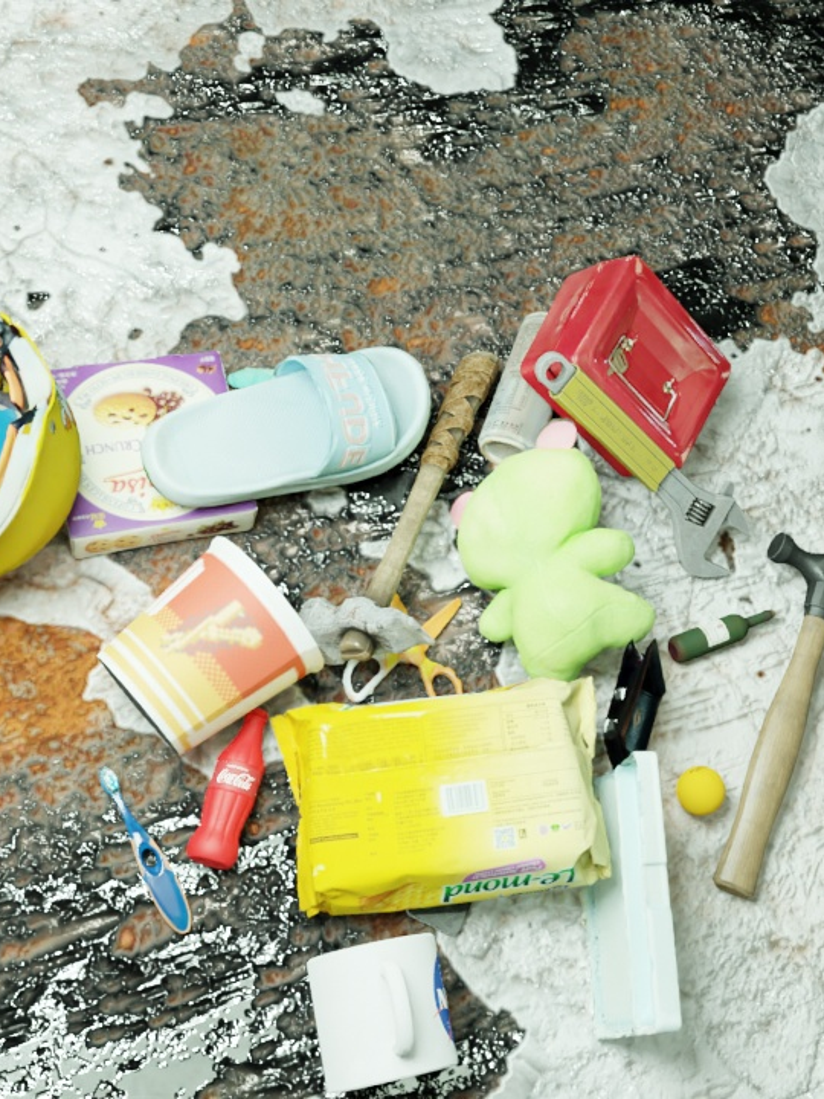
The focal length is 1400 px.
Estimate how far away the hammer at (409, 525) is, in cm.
113.9
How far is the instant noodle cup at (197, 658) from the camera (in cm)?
103.0
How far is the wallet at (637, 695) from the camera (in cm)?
111.0
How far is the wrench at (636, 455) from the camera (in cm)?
116.2
